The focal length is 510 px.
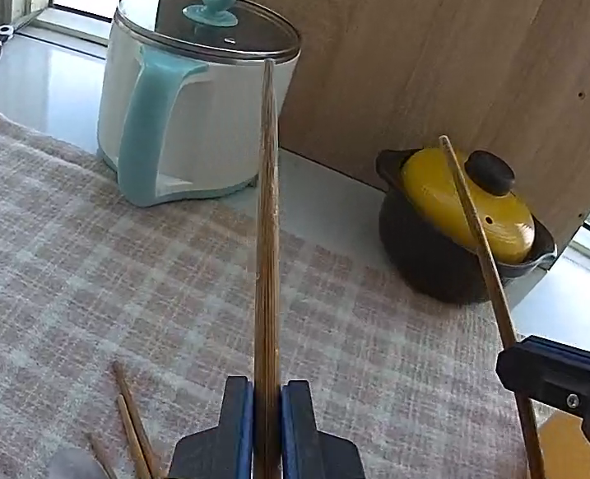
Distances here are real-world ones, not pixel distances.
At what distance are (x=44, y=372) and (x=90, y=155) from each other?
0.238 metres

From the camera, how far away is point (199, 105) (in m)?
0.379

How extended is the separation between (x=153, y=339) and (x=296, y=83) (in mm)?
325

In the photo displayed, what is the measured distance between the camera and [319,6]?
482 millimetres

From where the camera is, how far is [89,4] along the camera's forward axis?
2.116 ft

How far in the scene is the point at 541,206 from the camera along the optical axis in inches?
21.28

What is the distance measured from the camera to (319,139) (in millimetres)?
562

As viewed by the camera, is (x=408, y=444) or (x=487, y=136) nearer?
(x=408, y=444)

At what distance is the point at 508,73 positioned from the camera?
18.68 inches

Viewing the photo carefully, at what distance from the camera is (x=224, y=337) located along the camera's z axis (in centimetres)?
35.8

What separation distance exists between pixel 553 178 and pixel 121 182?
0.450 meters

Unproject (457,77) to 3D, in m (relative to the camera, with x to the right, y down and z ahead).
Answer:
(0.170, -0.168, 0.490)

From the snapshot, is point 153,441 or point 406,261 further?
point 406,261

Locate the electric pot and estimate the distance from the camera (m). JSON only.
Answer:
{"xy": [192, 108], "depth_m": 0.377}

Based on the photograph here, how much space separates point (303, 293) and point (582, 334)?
348 millimetres

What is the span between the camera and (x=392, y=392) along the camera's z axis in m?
0.369

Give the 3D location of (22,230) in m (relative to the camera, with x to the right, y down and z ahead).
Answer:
(-0.217, -0.009, 0.365)

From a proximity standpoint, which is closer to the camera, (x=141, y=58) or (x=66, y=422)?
(x=66, y=422)
